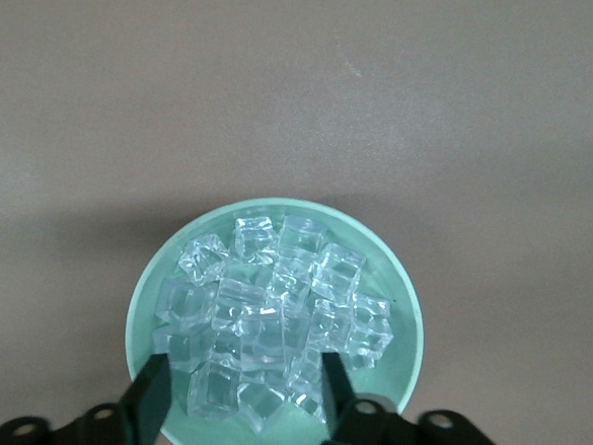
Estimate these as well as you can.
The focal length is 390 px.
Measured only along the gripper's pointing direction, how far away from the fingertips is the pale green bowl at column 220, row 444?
About 2.3 cm along the axis.
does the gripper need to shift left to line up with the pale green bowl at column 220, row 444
Yes.
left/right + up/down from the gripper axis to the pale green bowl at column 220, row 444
The gripper should go 1.4 cm to the left and 5.0 cm down.
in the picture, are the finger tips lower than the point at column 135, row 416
No.
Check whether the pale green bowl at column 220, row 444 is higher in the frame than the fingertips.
No.
